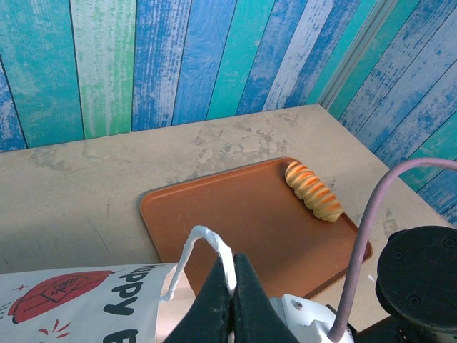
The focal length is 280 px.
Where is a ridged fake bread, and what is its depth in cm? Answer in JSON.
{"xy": [318, 196], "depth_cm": 54.6}
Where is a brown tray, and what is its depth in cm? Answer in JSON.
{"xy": [298, 253], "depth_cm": 48.7}
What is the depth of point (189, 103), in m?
0.638
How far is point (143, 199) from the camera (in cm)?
46.1
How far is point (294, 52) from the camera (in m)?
0.707
